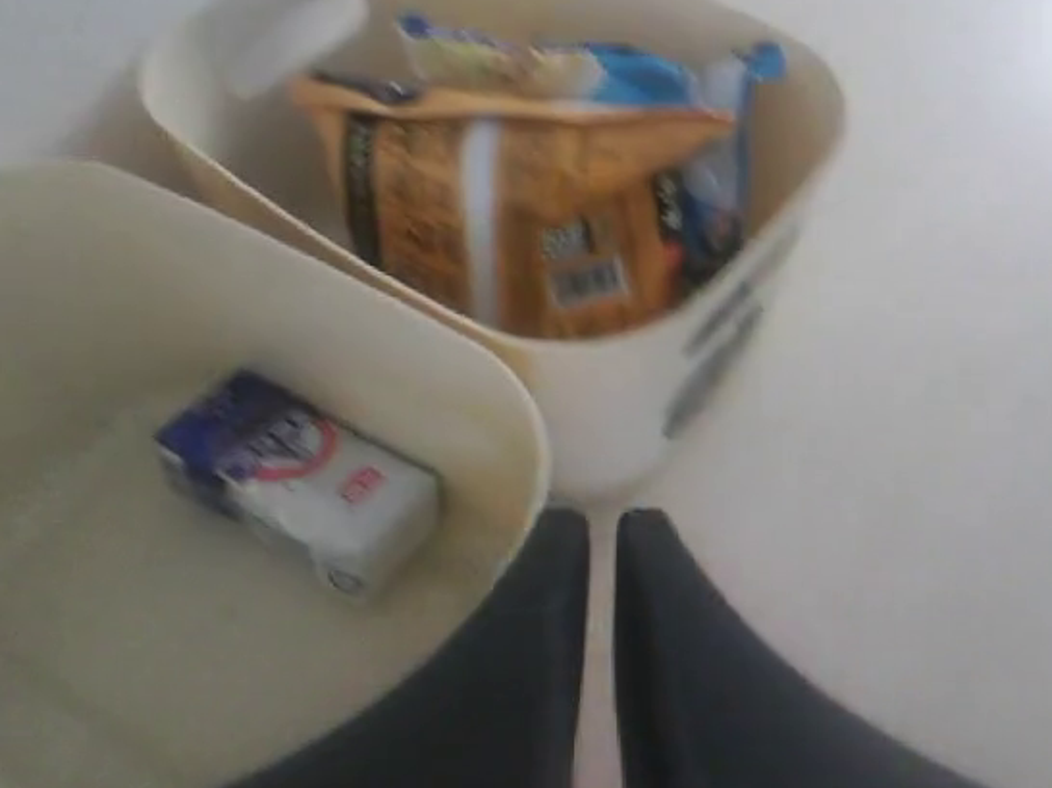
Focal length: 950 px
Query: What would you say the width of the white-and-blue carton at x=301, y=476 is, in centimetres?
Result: About 5.1 centimetres.
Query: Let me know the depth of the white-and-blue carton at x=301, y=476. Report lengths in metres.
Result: About 0.365 metres.
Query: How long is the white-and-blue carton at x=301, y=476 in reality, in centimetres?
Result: About 10.9 centimetres.
